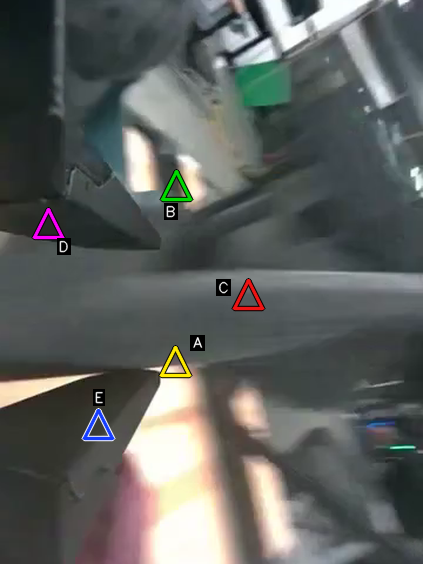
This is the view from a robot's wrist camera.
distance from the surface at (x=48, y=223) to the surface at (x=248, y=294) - 2.1 inches
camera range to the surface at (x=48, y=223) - 2.9 inches
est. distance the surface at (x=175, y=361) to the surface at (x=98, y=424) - 1.2 inches
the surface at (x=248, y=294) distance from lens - 4.0 inches
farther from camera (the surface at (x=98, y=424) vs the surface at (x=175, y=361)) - The surface at (x=175, y=361)
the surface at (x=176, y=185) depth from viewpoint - 28.0 inches
